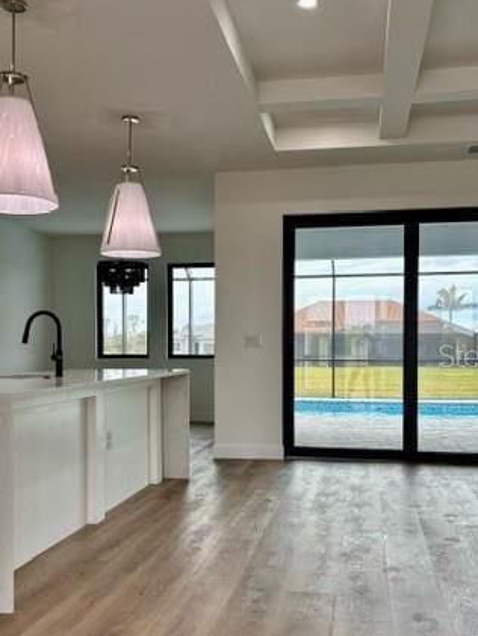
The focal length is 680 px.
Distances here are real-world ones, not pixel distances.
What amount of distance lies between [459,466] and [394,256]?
197 cm

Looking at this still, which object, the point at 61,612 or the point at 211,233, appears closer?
the point at 61,612

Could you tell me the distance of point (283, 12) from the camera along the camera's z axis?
3.83 m

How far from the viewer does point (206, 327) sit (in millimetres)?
9763

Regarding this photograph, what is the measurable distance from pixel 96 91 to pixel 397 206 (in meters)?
3.02

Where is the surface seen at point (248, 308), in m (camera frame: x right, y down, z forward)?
(0.09, -0.08, 6.44)

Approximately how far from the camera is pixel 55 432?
133 inches

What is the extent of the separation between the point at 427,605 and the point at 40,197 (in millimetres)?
2299

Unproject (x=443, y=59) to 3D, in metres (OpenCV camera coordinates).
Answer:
(1.32, -1.66, 4.51)

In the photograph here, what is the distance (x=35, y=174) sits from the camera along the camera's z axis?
9.35 feet

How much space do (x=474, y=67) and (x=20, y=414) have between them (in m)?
3.68

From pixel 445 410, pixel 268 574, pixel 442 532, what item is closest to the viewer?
pixel 268 574

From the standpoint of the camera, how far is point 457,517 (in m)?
4.07

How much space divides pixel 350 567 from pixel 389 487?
6.43 feet

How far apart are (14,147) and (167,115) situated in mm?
2187

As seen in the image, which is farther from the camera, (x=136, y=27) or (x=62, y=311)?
(x=62, y=311)

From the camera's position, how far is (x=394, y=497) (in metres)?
4.60

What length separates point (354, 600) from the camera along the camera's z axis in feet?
8.82

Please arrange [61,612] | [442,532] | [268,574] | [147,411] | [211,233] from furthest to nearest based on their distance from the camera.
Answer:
[211,233] → [147,411] → [442,532] → [268,574] → [61,612]

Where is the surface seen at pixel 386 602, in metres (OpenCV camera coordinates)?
(0.59, 1.14, 2.67)

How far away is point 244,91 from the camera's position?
173 inches

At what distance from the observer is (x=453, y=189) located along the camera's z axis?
6166mm

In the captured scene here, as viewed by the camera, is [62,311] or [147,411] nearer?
[147,411]
